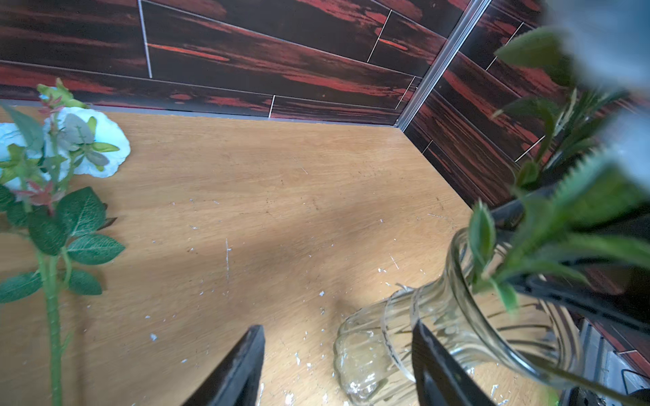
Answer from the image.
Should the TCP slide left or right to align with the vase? right
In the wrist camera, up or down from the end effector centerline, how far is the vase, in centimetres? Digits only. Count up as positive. -14.3
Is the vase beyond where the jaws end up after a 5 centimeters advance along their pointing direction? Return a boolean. true
